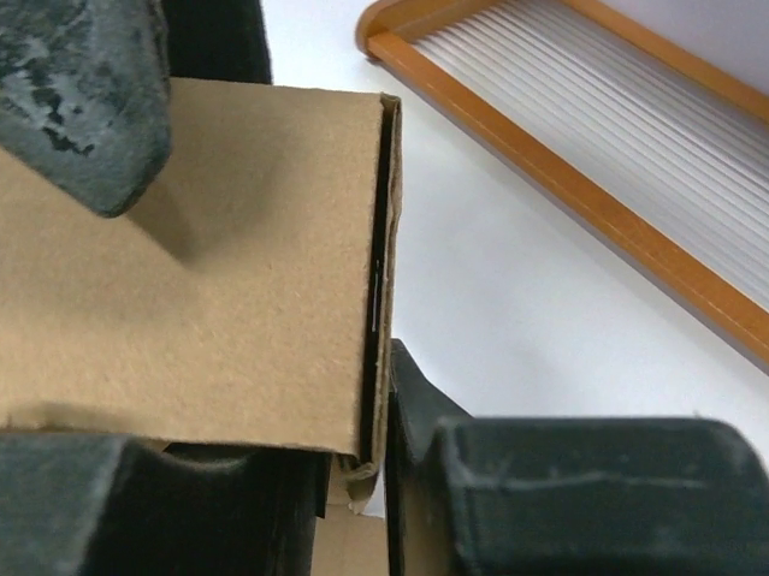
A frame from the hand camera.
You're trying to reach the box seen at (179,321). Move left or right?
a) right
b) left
b
